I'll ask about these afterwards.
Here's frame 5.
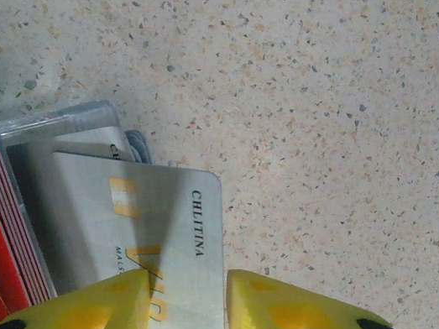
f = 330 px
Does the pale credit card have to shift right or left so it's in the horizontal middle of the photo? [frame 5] right
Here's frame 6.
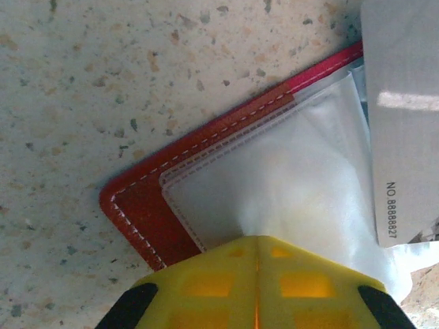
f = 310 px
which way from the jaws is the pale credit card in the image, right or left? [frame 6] right
